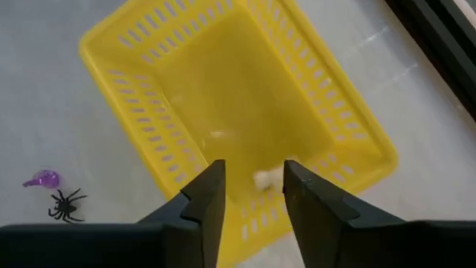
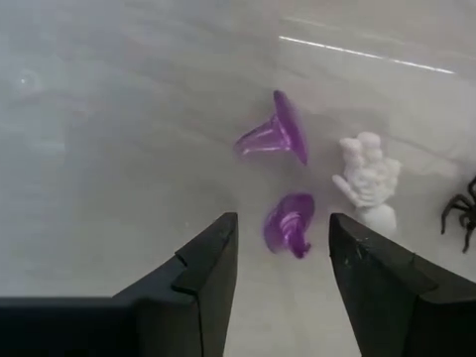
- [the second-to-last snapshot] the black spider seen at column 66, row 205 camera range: 20.4 centimetres.
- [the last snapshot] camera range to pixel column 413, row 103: 10.3 centimetres.
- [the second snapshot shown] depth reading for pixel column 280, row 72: 9.8 centimetres.
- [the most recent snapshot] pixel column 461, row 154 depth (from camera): 10.9 centimetres.
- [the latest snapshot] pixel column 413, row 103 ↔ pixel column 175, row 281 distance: 9.3 centimetres.
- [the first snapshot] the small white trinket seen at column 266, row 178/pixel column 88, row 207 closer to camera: The small white trinket seen at column 266, row 178.
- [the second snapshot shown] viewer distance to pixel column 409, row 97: 10.3 centimetres.
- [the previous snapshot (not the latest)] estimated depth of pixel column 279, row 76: 17.8 centimetres.
